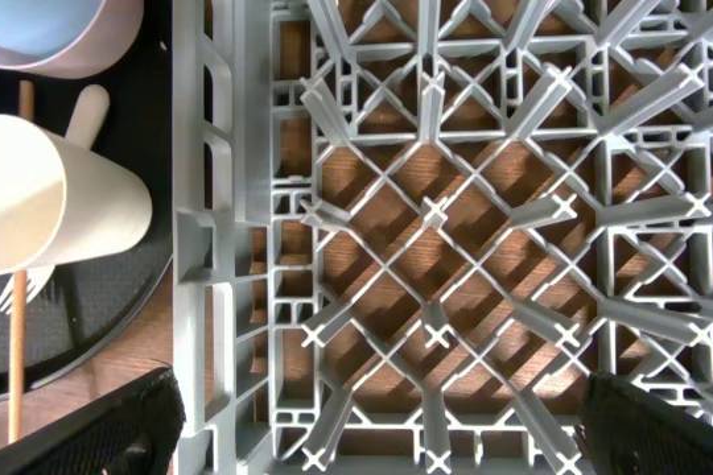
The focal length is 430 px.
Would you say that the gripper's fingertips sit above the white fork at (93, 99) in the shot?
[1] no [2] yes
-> 1
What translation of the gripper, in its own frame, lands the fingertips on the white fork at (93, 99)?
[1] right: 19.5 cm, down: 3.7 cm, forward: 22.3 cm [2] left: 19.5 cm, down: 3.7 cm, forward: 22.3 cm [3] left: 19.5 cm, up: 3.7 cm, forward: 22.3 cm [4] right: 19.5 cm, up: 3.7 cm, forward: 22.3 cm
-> 3
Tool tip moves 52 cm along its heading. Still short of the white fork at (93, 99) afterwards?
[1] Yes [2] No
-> 2
